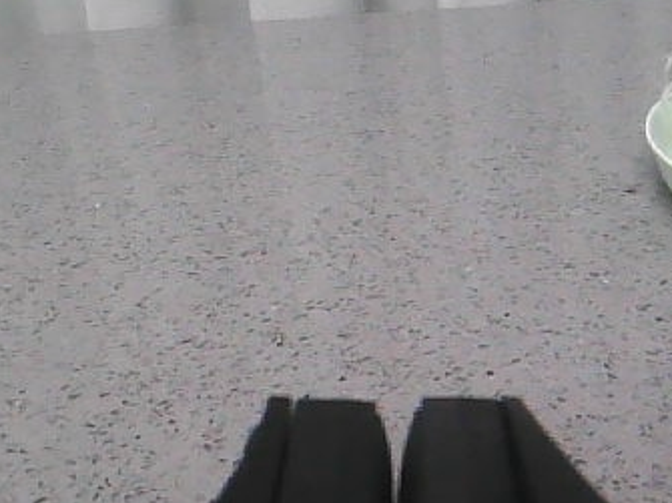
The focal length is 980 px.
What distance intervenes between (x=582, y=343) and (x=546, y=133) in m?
0.180

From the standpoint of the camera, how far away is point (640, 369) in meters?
0.263

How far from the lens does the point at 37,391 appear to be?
0.284 meters

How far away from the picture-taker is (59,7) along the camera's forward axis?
0.724 m

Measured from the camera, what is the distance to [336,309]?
0.309 metres

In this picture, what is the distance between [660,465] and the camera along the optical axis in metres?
0.227

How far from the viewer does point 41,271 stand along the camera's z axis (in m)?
0.355

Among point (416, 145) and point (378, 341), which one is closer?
point (378, 341)

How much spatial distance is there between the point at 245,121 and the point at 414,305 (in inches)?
8.32

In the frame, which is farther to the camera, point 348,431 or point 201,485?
point 201,485

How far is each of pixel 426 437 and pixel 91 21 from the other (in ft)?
2.106

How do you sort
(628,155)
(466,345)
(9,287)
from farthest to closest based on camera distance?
(628,155) → (9,287) → (466,345)

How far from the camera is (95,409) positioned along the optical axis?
27.2 cm

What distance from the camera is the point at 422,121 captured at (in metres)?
0.465

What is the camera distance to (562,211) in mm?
359

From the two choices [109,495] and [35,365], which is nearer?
[109,495]

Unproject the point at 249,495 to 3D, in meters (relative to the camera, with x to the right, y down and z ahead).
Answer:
(-0.008, 0.023, 0.093)

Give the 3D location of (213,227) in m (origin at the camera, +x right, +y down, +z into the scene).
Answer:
(-0.046, -0.009, 0.375)

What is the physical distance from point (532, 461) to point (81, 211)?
330 mm

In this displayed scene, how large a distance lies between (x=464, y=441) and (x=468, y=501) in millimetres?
11

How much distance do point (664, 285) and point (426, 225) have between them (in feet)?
0.301

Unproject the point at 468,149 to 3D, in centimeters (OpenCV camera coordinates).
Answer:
(5.8, -4.5, 42.7)

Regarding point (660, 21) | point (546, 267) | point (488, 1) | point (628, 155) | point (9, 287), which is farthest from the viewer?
point (488, 1)
